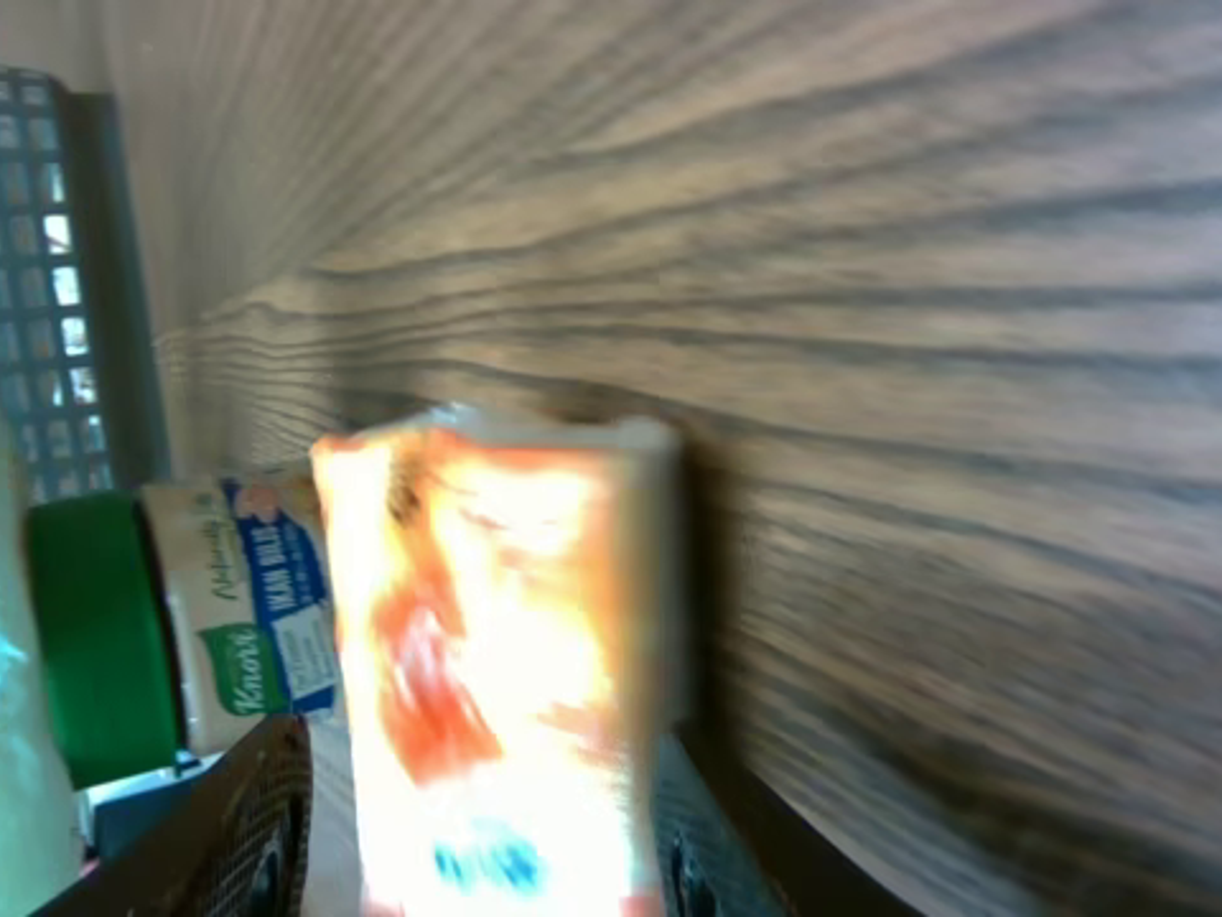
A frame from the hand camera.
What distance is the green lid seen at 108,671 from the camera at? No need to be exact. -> Seen from the camera, the green lid seen at 108,671 lies at a depth of 7 inches.
